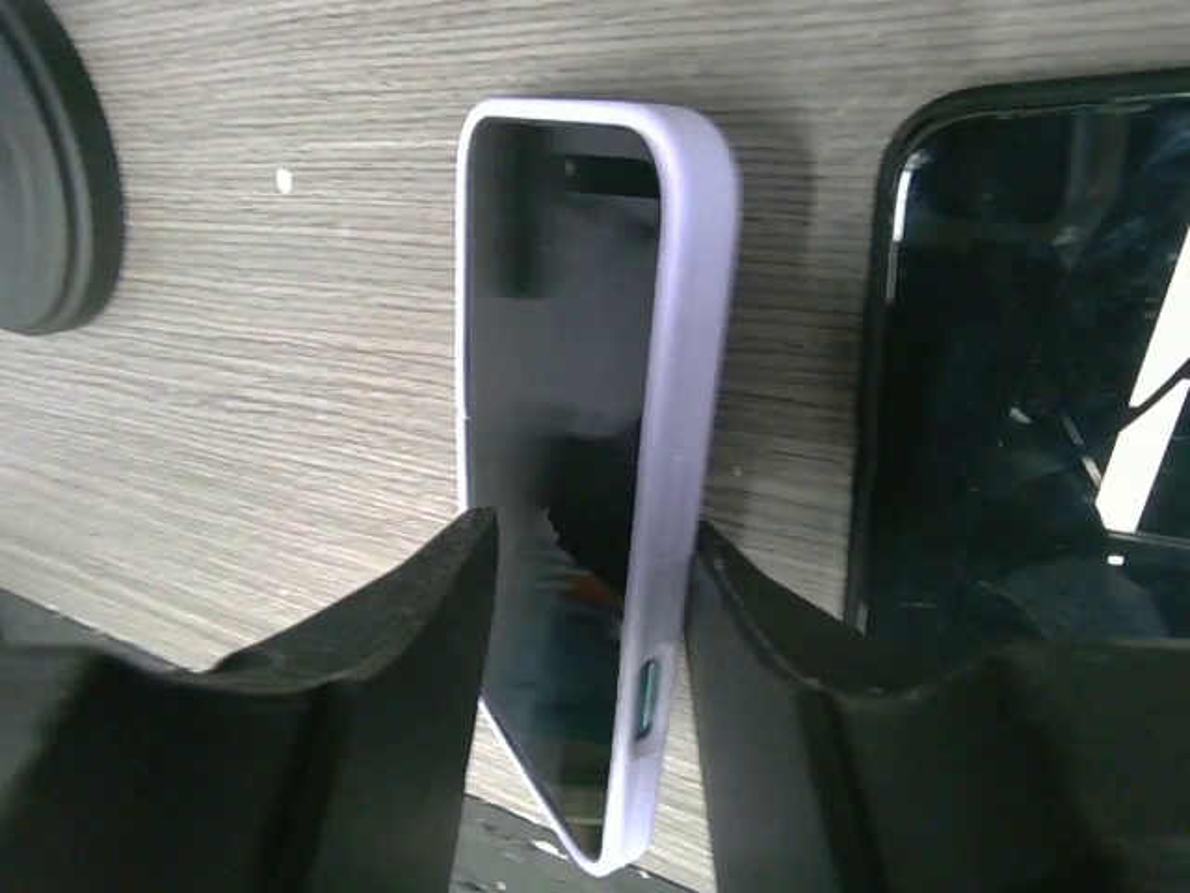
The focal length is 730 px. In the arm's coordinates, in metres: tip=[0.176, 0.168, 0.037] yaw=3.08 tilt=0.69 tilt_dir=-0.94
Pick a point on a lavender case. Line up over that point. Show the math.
Lavender case: at (579, 335)
Spot straight below the gripper: (584, 533)
Gap right in the image ≈ 0.006 m
Gap up in the image ≈ 0.044 m
Image right, in the arm's axes = (cos(yaw), sin(yaw)) = (cos(3.08), sin(3.08)) = (-0.998, 0.062)
Image up, in the arm's axes = (-sin(yaw), cos(yaw)) = (-0.062, -0.998)
Move = gap right * image right + gap up * image up = 0.006 * (-0.998, 0.062) + 0.044 * (-0.062, -0.998) = (-0.009, -0.044) m
New position = tip + move = (0.176, 0.168) + (-0.009, -0.044) = (0.167, 0.124) m
Distance to move = sqrt((-0.009)^2 + (-0.044)^2) = 0.045 m
Lined up to begin with (within 0.02 m)? 0.045 >= 0.02, so no
